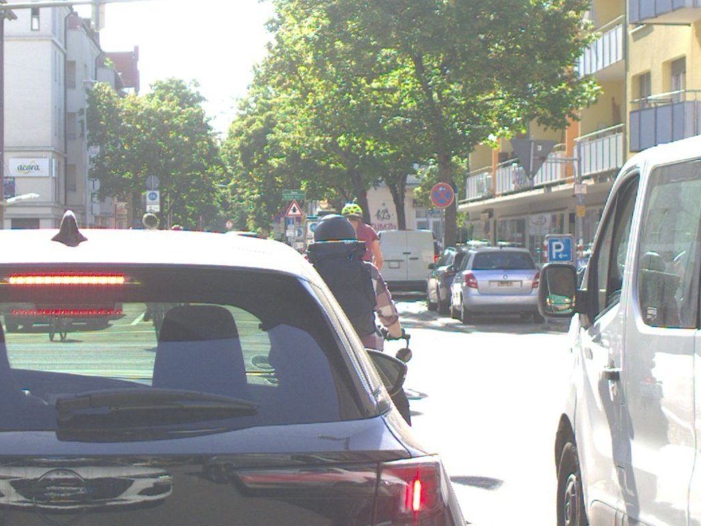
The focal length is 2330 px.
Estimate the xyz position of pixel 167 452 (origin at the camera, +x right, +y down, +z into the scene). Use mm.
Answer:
(-365, 377, 4635)

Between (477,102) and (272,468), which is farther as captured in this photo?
(477,102)

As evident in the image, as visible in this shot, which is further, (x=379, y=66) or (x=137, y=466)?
(x=379, y=66)

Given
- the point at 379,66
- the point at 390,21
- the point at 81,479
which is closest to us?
the point at 81,479

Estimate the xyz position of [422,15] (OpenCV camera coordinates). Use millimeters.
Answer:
(1668, -5692, 54126)

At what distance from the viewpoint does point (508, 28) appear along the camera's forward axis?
52929 millimetres

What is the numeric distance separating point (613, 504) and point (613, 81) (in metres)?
51.2

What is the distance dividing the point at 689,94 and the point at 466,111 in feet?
18.3

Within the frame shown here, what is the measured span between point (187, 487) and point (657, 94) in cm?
5571

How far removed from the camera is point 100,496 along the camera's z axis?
447 cm

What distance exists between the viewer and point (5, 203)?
3112 inches

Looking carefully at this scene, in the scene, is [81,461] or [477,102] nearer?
[81,461]

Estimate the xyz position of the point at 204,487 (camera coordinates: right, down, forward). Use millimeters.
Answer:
(-284, 436, 4541)

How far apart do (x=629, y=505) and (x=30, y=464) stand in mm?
5091

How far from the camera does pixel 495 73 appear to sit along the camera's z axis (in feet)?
182

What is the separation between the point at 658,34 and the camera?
5863cm

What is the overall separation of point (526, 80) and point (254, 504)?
4947cm

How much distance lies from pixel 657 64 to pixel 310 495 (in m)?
54.9

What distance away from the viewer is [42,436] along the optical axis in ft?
15.2

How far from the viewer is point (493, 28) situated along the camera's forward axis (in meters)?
52.6

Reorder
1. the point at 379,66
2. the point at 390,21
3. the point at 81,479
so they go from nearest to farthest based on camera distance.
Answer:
1. the point at 81,479
2. the point at 390,21
3. the point at 379,66

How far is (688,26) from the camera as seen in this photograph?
54.5 m

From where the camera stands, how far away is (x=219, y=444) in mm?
4656
